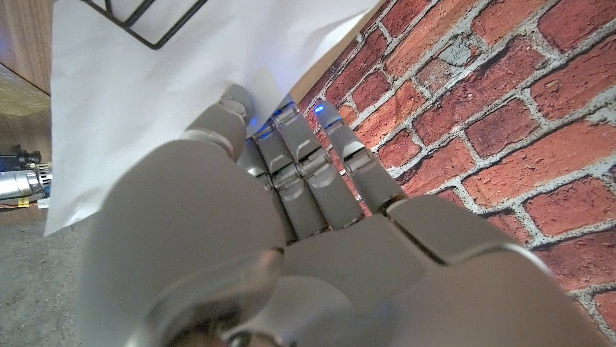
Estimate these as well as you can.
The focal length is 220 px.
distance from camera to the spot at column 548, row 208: 345 millimetres
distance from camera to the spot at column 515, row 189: 368 millimetres
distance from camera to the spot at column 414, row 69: 452 millimetres
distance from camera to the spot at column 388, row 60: 483 millimetres
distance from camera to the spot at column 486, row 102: 384 millimetres
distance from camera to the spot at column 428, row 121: 442 millimetres
